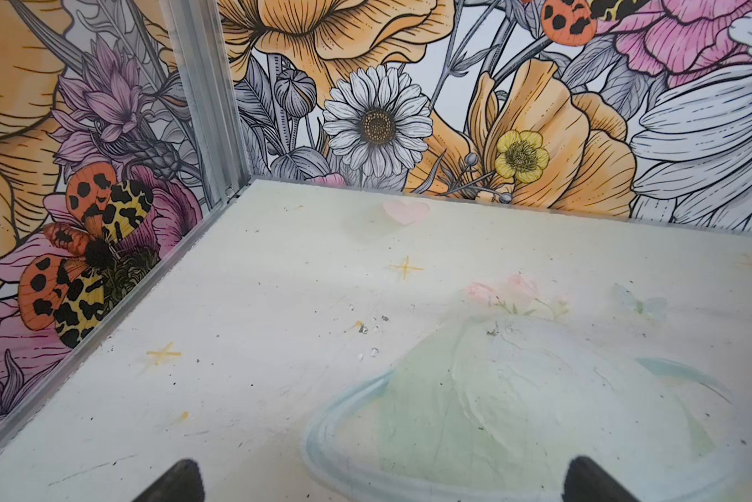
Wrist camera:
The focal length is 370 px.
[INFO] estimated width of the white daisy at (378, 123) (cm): 12.3
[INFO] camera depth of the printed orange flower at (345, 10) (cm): 37.6
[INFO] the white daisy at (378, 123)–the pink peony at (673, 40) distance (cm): 29.0
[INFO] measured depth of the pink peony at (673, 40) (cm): 34.0
